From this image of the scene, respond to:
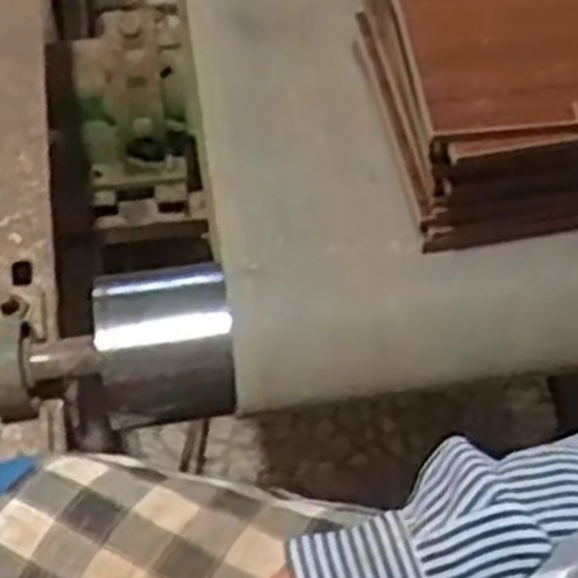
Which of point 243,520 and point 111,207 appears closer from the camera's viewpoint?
point 243,520

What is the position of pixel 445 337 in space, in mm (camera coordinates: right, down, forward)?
(107, 33, 689)

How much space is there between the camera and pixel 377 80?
0.74 m

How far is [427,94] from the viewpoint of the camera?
599 mm

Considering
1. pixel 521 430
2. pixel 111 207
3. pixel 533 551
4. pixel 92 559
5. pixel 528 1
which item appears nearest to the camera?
pixel 533 551

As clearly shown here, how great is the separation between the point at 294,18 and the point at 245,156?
0.16 m

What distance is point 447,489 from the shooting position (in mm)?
493

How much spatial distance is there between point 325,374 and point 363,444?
744 millimetres

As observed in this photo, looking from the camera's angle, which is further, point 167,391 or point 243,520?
point 167,391

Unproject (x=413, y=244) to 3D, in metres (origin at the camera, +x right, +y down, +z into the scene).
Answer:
(0.087, -0.031, 0.700)

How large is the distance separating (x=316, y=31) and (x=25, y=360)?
1.139 feet

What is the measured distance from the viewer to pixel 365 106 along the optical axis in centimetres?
75.2

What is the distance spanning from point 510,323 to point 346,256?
0.399ft

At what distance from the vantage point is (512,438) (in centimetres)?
147.9

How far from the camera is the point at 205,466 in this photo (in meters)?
1.38

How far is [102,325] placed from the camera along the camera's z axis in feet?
2.21

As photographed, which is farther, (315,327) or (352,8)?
(352,8)

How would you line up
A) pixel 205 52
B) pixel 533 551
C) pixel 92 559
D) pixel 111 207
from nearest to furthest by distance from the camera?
1. pixel 533 551
2. pixel 92 559
3. pixel 205 52
4. pixel 111 207

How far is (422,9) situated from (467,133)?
0.335 feet

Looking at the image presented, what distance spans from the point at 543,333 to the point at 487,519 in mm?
258

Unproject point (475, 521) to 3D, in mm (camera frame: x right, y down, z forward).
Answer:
(86, 107, 473)

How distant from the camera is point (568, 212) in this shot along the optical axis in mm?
700

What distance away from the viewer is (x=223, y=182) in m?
0.70
